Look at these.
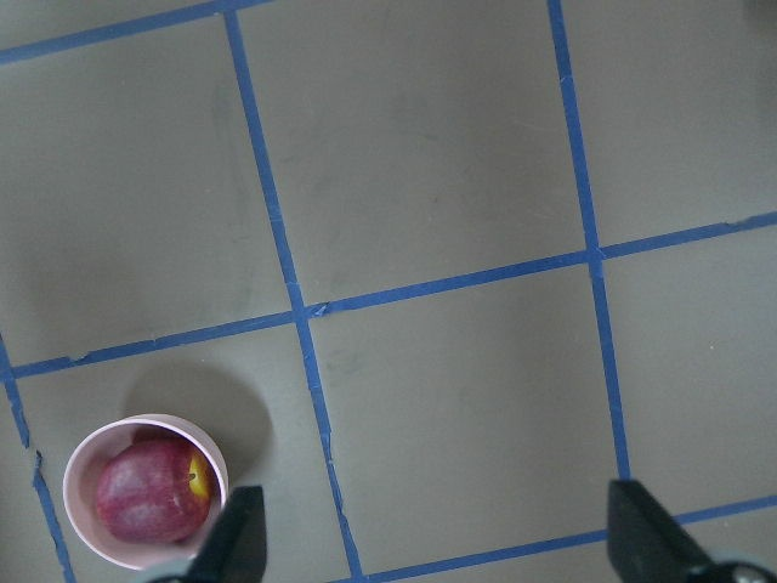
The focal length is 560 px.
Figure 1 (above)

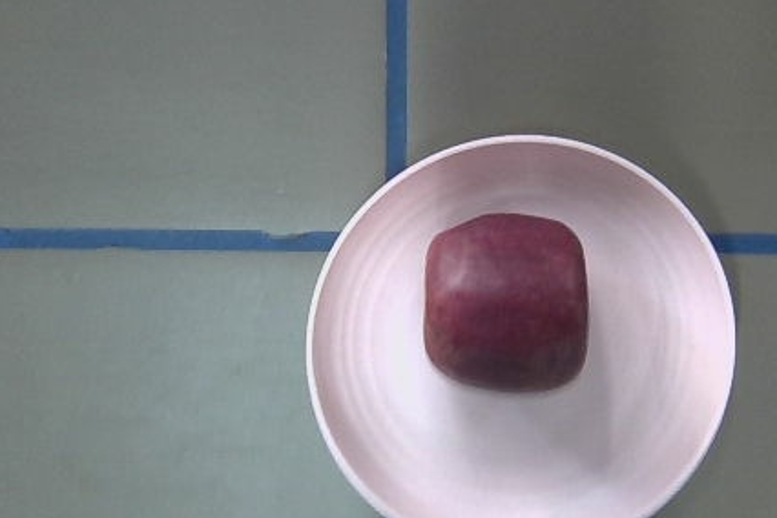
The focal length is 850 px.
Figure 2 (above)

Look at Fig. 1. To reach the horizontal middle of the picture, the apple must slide right.
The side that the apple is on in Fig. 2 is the right.
